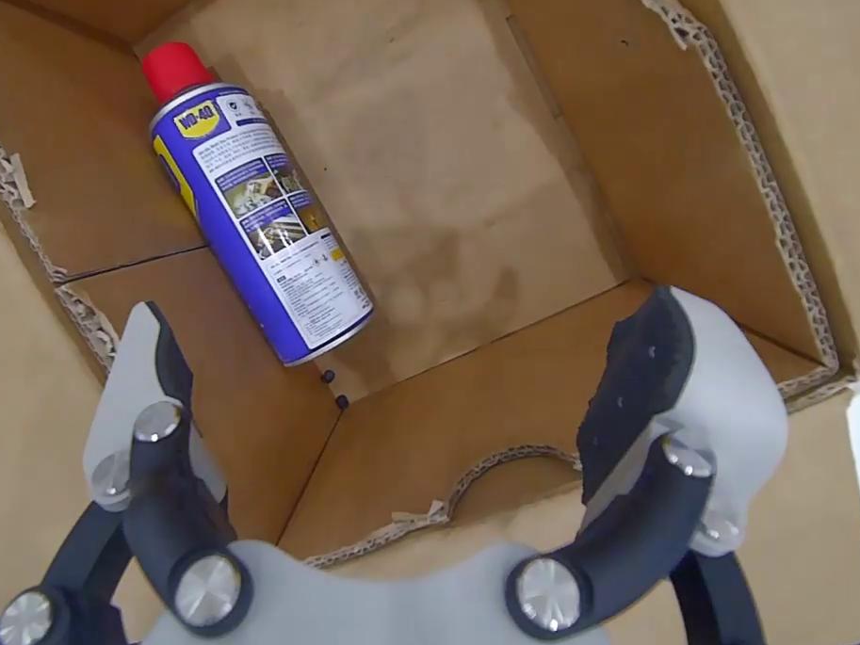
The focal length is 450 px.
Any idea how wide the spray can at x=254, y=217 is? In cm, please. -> approx. 6 centimetres
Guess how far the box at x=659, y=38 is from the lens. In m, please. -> approx. 0.13 metres
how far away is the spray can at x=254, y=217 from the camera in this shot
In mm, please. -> approx. 239 millimetres
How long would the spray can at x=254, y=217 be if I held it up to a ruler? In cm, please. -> approx. 19 centimetres
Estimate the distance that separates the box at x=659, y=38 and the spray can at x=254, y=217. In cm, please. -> approx. 19 centimetres
